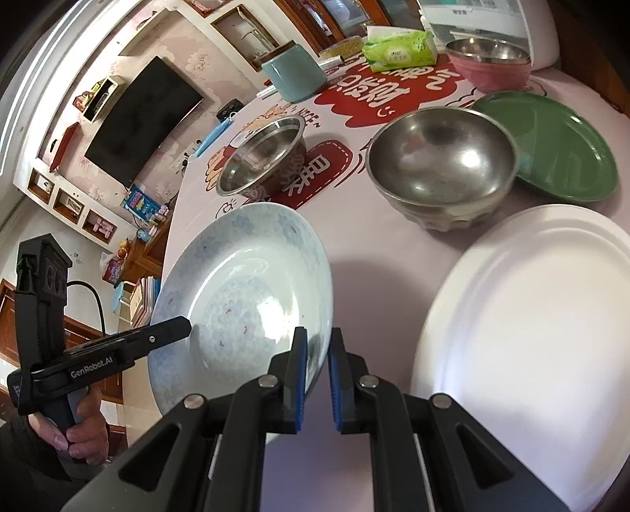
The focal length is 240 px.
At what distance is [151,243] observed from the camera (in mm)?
1868

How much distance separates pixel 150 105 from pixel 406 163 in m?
2.196

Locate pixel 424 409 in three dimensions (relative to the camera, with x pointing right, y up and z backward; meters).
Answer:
(0.035, -0.045, -0.064)

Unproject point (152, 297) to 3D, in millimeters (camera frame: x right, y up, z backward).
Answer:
(-821, -131, -1003)

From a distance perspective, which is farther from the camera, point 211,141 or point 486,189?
point 211,141

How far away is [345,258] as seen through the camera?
8.06 inches

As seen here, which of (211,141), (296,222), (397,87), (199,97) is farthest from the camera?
(199,97)

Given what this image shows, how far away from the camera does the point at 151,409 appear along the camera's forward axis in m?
1.545

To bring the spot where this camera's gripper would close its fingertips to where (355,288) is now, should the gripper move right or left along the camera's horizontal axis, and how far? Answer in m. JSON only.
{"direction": "right", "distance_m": 0.030}

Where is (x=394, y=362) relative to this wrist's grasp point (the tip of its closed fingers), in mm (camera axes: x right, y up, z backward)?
(52, -25, -18)

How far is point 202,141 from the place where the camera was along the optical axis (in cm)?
173.6

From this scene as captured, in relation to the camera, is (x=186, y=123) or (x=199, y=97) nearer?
(x=199, y=97)

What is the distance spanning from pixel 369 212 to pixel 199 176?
1.745 feet

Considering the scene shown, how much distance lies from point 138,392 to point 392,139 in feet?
9.321

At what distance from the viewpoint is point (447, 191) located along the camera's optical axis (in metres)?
0.147

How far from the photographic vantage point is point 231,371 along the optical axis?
0.495ft

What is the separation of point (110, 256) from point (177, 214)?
7.028ft

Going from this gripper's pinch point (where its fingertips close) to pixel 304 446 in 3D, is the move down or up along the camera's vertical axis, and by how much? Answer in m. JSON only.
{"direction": "down", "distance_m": 0.098}

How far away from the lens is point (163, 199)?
1977 millimetres

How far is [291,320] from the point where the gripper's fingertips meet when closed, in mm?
23

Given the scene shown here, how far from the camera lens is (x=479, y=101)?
0.553ft

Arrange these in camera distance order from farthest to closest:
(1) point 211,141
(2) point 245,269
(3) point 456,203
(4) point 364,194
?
(1) point 211,141, (4) point 364,194, (2) point 245,269, (3) point 456,203

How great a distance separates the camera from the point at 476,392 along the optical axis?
10.9cm

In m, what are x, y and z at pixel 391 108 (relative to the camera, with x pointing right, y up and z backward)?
(0.105, 0.226, -0.268)

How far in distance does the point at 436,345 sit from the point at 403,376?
0.035m

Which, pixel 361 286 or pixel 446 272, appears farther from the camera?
pixel 361 286

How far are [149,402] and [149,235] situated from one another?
1.597m
